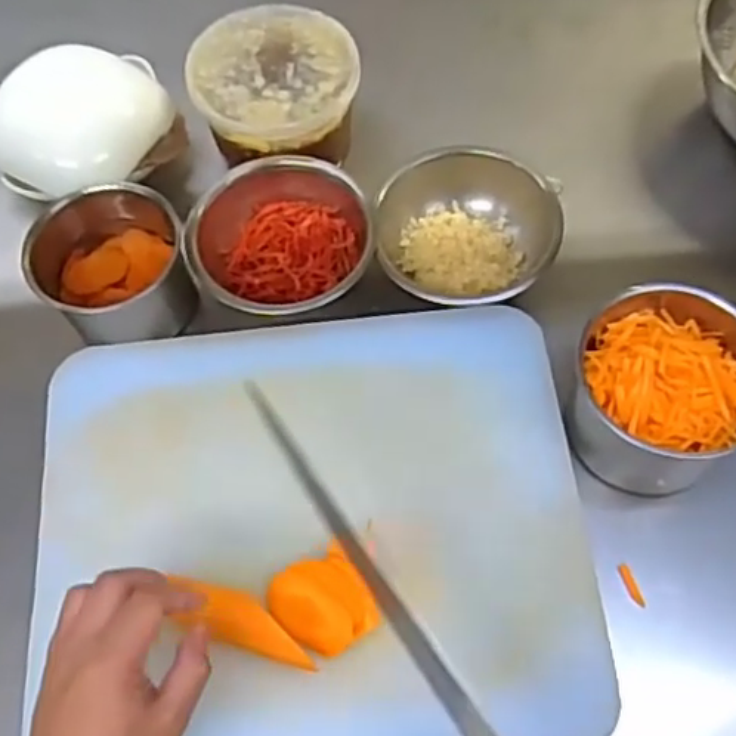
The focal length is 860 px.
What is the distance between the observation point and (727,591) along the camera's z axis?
0.616 m

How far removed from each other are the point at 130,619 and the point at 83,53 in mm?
499

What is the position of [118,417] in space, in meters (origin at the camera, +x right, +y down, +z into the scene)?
(-0.188, 0.038, 0.653)

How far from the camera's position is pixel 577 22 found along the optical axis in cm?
90.3

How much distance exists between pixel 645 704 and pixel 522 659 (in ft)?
0.290

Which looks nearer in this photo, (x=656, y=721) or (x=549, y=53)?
(x=656, y=721)

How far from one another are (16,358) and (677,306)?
54.6cm

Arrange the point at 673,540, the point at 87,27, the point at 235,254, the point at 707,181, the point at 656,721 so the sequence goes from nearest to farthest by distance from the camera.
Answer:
the point at 656,721 < the point at 673,540 < the point at 235,254 < the point at 707,181 < the point at 87,27

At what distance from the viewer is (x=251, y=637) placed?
22.33 inches

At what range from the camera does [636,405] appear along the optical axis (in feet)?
1.984

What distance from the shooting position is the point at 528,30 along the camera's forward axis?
0.908 m

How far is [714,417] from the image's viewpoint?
0.596 m

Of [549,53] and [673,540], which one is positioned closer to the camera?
[673,540]

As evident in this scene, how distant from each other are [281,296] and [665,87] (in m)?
0.454

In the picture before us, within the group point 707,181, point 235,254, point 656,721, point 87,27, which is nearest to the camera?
point 656,721

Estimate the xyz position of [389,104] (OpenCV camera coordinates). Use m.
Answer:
(0.022, -0.267, 0.884)

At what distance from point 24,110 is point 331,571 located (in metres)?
0.485

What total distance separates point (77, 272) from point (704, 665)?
22.50 inches

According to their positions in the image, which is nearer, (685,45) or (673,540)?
(673,540)

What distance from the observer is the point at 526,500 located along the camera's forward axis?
0.610 metres

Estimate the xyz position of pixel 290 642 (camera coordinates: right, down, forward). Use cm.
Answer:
(-5.2, 18.2, 56.5)

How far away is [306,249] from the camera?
0.734m

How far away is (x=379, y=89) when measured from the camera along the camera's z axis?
2.937ft
